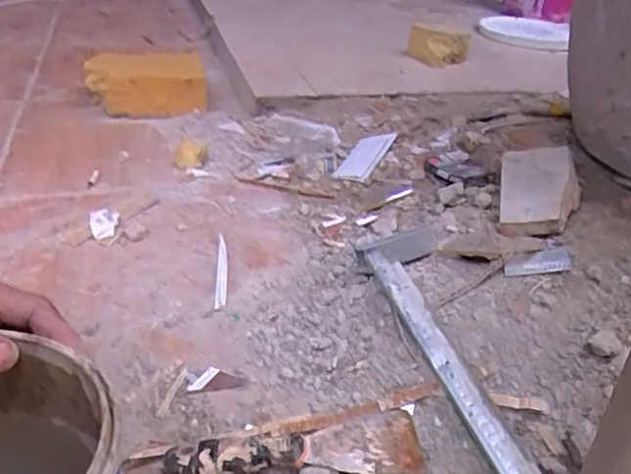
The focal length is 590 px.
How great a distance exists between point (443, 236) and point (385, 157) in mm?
238

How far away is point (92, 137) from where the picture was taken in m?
0.98

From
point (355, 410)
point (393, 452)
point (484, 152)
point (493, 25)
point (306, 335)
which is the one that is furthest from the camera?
point (493, 25)

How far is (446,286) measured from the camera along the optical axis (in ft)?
2.04

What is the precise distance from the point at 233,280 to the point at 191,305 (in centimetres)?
6.3

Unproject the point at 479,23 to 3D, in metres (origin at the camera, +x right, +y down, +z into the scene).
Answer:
(0.414, -0.539, 1.469)

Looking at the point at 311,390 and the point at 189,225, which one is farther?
the point at 189,225

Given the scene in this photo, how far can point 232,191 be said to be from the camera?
2.848 ft

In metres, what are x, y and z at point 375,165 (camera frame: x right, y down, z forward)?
(0.091, -0.108, 0.895)

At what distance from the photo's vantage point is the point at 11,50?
1.32 meters

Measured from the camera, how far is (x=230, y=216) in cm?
80.5

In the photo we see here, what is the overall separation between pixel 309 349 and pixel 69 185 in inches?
18.22

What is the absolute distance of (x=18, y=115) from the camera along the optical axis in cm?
103.1

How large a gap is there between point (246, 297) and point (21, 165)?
452 mm

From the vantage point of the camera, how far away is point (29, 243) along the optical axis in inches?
29.11

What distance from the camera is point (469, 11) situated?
167.6cm

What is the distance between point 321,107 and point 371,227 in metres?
0.38

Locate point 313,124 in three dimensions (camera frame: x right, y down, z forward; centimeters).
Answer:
(-0.3, -19.5, 103.2)

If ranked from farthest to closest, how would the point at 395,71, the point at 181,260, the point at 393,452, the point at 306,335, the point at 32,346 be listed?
1. the point at 395,71
2. the point at 181,260
3. the point at 306,335
4. the point at 393,452
5. the point at 32,346

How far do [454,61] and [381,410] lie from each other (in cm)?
93.2

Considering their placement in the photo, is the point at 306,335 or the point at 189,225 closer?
the point at 306,335

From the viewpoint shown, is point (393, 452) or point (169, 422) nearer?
point (393, 452)

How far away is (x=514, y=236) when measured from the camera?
670 mm
